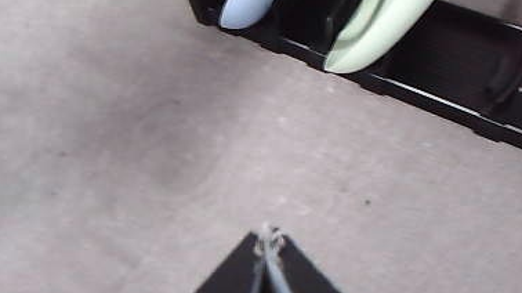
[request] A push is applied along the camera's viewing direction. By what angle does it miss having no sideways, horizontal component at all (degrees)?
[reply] 29
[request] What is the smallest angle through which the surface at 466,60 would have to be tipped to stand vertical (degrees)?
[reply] 88
